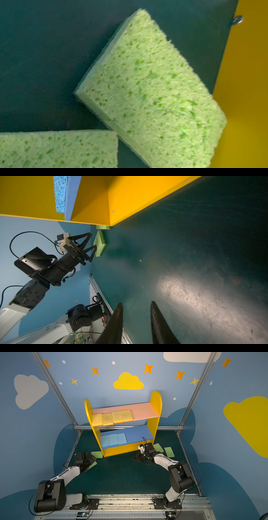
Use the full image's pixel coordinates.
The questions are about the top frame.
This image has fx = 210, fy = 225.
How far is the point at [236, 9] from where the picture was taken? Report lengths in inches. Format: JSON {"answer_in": 9.9}
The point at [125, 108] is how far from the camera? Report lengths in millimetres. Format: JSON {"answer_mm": 133}
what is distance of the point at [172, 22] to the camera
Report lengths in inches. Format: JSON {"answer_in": 7.6}
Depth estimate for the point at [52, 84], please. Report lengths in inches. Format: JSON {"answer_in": 4.8}
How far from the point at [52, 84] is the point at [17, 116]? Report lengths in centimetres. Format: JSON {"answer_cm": 2.7}
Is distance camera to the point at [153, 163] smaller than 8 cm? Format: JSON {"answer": false}
